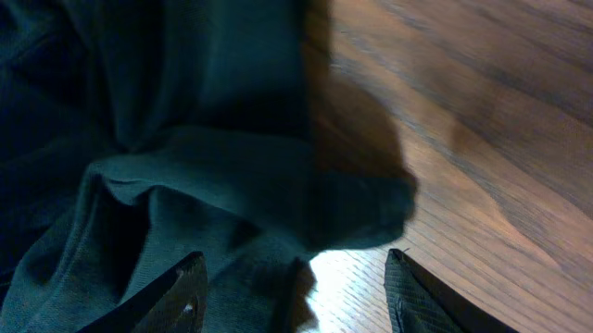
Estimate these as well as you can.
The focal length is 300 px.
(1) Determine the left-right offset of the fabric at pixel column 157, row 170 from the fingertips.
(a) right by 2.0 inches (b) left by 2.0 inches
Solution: (b) left by 2.0 inches
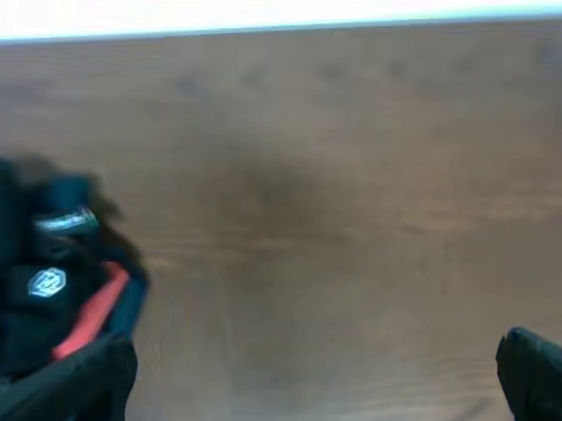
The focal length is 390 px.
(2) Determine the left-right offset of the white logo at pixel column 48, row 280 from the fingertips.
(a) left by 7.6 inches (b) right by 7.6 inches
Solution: (a) left by 7.6 inches
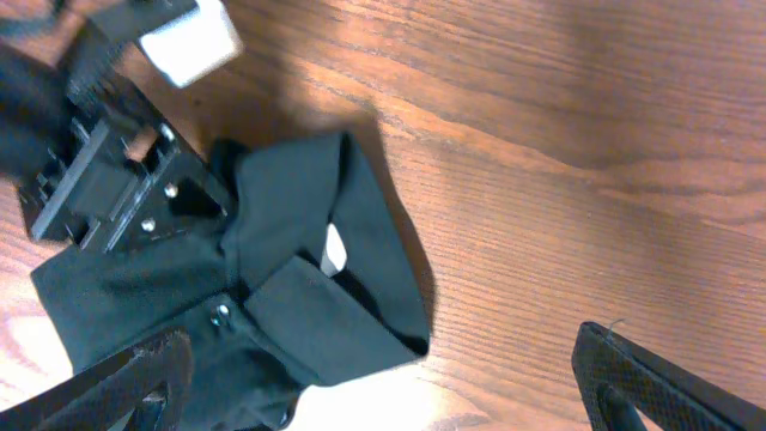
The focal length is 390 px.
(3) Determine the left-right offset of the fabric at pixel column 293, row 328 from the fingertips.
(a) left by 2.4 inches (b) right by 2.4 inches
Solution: (a) left by 2.4 inches
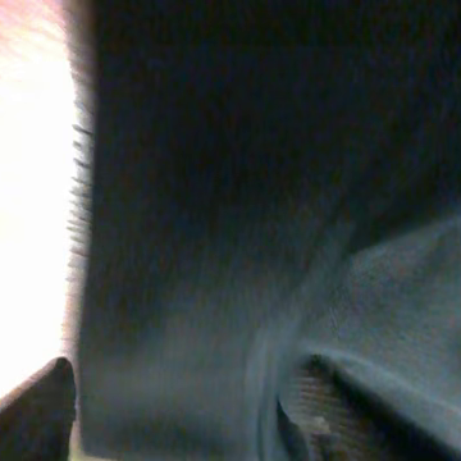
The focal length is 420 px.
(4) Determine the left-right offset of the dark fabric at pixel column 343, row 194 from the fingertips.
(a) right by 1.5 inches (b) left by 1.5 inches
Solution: (a) right by 1.5 inches
